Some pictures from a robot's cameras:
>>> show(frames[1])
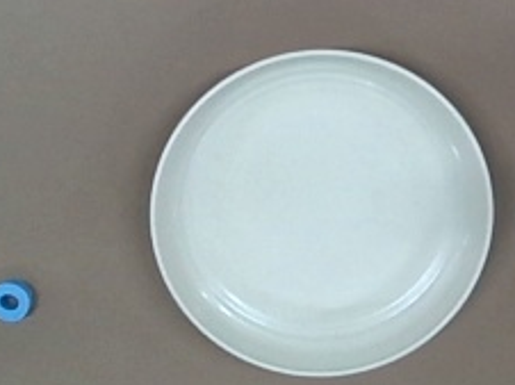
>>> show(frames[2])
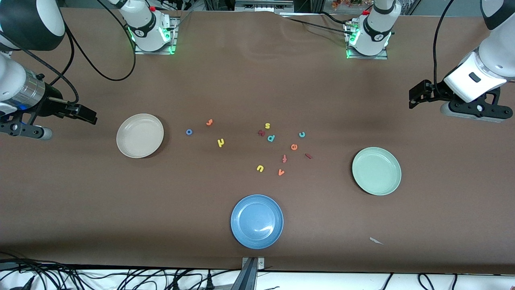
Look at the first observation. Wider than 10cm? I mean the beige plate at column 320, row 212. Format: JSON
{"result": true}
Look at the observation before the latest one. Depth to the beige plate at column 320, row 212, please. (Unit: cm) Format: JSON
{"result_cm": 53.1}
